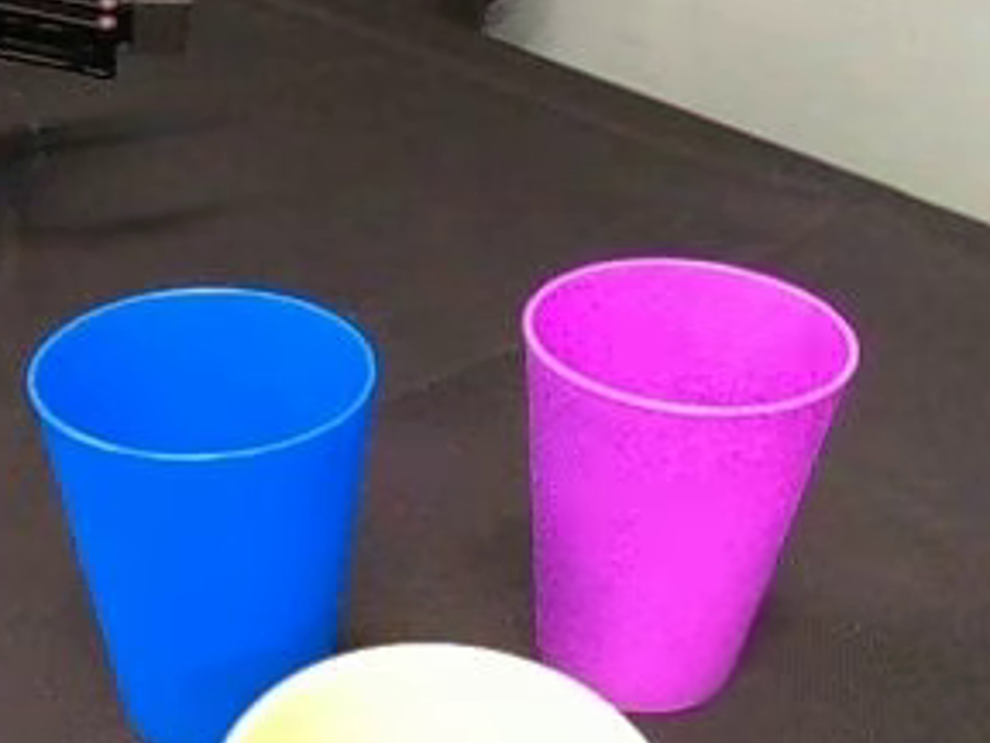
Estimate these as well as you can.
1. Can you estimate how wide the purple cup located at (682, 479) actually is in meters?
0.053 m
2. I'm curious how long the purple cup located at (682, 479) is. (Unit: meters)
0.096 m
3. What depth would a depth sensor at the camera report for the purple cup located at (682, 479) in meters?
0.247 m
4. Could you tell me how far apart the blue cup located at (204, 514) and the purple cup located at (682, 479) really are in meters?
0.087 m
